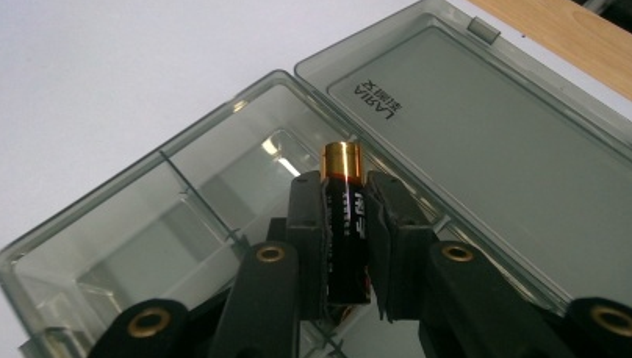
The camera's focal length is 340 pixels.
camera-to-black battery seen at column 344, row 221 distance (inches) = 4
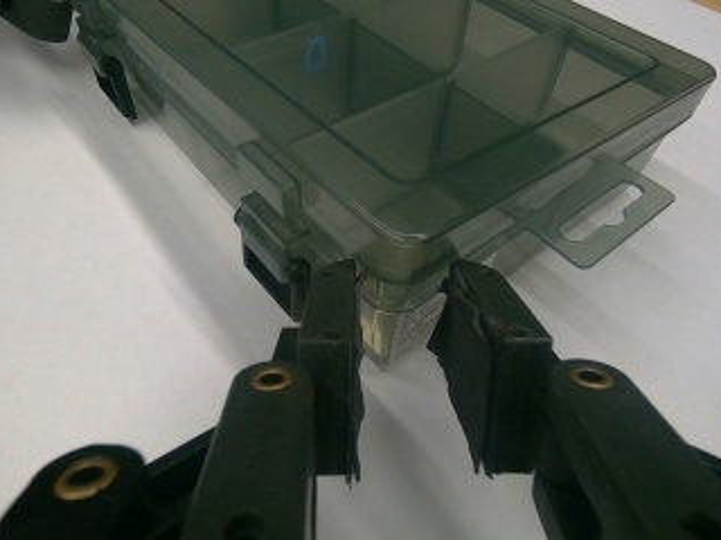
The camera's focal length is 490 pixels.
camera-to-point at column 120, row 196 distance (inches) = 7
